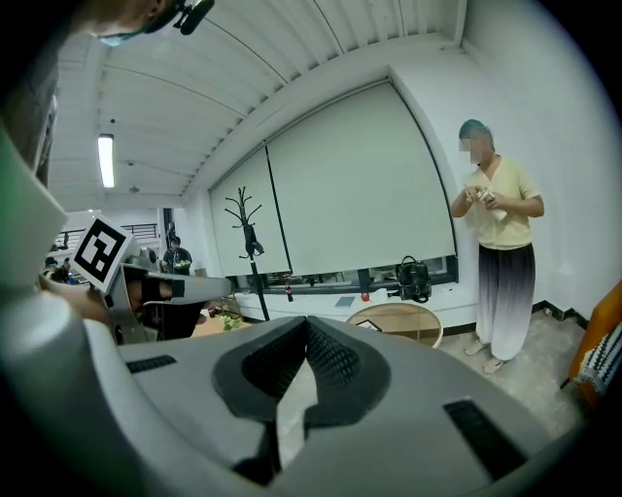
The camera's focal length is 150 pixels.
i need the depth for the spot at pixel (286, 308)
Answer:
1.66 metres.
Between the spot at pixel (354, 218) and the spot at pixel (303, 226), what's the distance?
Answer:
0.57 metres.
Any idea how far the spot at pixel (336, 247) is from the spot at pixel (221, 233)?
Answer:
2.25 metres.
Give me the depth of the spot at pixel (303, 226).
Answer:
1.65 metres.
